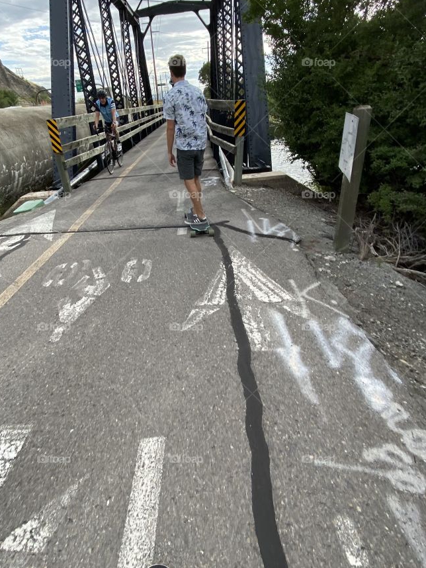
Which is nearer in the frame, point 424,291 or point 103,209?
point 424,291

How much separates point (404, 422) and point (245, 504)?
1.10 metres

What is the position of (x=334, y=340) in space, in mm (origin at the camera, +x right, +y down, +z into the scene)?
(906, 429, 3182)

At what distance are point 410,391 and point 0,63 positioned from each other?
8450 centimetres

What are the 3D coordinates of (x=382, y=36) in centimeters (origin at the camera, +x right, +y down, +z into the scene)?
(235, -348, 602)

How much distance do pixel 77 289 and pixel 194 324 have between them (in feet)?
4.79

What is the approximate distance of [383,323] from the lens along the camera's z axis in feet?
11.5

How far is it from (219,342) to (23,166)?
33.5 ft

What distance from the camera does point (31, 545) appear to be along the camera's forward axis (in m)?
1.80

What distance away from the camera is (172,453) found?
2.24 metres

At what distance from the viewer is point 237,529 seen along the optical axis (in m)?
1.88

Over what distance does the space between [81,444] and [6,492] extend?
0.45 metres

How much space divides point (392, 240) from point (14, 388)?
463 centimetres

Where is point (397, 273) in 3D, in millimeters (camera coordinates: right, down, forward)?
(1893, -105, 4423)

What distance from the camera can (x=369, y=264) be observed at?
453 cm

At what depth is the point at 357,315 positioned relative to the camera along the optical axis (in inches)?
139

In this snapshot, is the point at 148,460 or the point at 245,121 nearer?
the point at 148,460

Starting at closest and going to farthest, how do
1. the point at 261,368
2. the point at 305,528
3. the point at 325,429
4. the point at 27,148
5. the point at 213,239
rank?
the point at 305,528, the point at 325,429, the point at 261,368, the point at 213,239, the point at 27,148

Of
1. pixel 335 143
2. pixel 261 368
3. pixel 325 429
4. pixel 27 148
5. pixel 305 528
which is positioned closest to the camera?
pixel 305 528

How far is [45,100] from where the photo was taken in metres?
60.3

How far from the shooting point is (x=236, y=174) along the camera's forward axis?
8.12 meters

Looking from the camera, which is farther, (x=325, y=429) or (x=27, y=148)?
(x=27, y=148)

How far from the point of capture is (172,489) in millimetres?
2048
